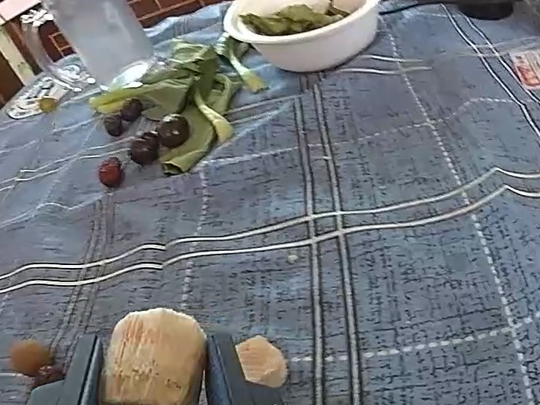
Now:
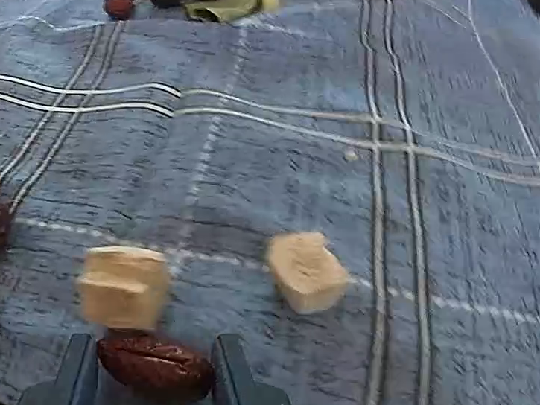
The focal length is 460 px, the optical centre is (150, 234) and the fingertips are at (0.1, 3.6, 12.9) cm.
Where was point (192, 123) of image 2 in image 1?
[174, 271]
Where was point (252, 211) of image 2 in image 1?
[221, 329]
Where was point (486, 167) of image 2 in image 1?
[412, 218]
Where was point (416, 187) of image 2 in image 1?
[347, 265]
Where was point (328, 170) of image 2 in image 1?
[276, 276]
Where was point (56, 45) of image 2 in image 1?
[71, 225]
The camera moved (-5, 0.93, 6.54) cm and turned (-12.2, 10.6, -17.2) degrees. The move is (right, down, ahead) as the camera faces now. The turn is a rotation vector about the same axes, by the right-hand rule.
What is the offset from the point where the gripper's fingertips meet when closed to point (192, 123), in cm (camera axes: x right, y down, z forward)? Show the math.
In image 1: (174, 271)
Lens distortion: small
Corrected for the turn = (174, 271) rotated by (12.2, -10.6, 17.2) degrees = (92, 166)
Shift in x = 92 - 192 = -100 px
Pixels from centre = 92 - 150 = -58 px
Depth = (focal length × move right - pixels from centre × move ahead) / shift = (460 × (-5) - (-58) × 6.54) / (-100) = (-2300 - (-379.32)) / (-100) = -1920.68 / (-100) = 19.2 cm
Right of the camera = (x - centre x) × depth / focal length = (192 - 150) × 19.2 / 460 = 1.8 cm
Down from the camera = (y - centre y) × depth / focal length = (123 - 234) × 19.2 / 460 = -4.6 cm
From the fingertips = (right, down, depth) - fingertips = (1.8, -4.6, 19.2) - (0.1, 3.6, 12.9) = (1.7, -8.2, 6.3) cm
Between the fingers? no
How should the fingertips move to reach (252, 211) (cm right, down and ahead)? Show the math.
In image 1: (221, 329)
Lens distortion: small
Corrected for the turn = (221, 329) rotated by (12.2, -10.6, 17.2) degrees = (120, 234)
Shift in x = 120 - 252 = -132 px
Pixels from centre = 120 - 150 = -30 px
Depth = (focal length × move right - pixels from centre × move ahead) / shift = (460 × (-5) - (-30) × 6.54) / (-132) = (-2300 - (-196.2)) / (-132) = -2103.8 / (-132) = 15.9 cm
Right of the camera = (x - centre x) × depth / focal length = (252 - 150) × 15.9 / 460 = 3.5 cm
Down from the camera = (y - centre y) × depth / focal length = (211 - 234) × 15.9 / 460 = -0.8 cm
From the fingertips = (right, down, depth) - fingertips = (3.5, -0.8, 15.9) - (0.1, 3.6, 12.9) = (3.4, -4.4, 3.0) cm
Between the fingers? no
